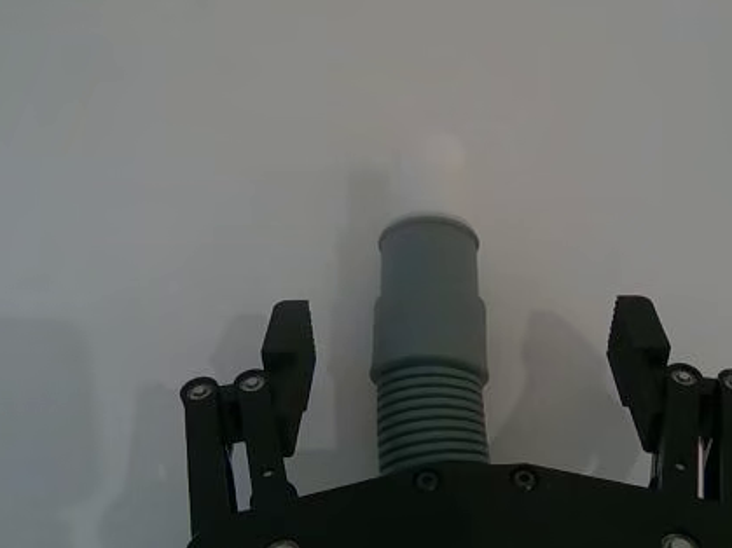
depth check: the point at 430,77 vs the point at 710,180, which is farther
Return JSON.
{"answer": "point at 430,77"}
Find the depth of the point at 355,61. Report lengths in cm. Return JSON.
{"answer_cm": 24.6}
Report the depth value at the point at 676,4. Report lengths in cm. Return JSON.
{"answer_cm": 24.1}
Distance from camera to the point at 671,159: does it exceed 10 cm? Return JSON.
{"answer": true}
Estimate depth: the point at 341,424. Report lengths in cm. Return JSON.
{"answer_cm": 18.0}
